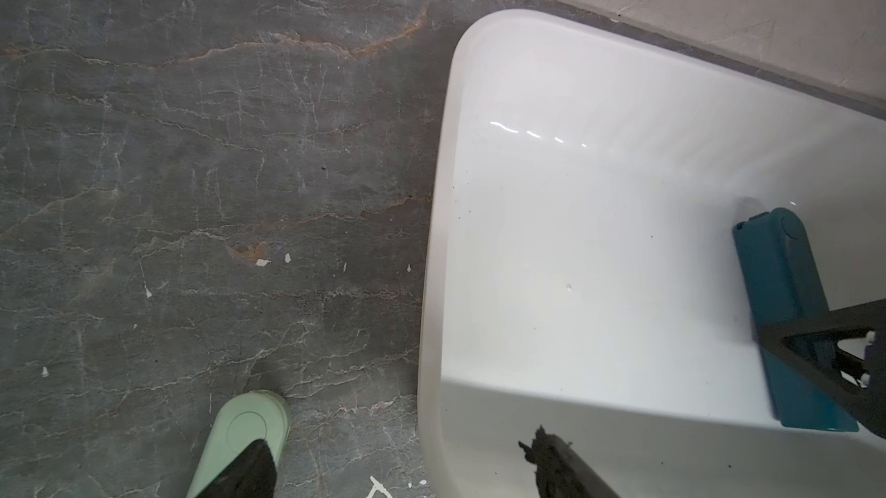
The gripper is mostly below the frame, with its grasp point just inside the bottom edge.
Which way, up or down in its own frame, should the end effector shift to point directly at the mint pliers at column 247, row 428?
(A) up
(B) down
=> B
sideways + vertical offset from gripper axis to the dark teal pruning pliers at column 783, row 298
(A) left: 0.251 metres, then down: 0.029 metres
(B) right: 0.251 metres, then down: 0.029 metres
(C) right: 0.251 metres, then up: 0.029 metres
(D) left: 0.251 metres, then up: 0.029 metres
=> B
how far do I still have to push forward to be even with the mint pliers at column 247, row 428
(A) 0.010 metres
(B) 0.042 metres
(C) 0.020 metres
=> B
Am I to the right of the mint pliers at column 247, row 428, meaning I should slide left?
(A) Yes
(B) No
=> A
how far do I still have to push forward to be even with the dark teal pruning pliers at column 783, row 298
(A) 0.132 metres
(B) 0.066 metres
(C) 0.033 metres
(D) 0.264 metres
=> A
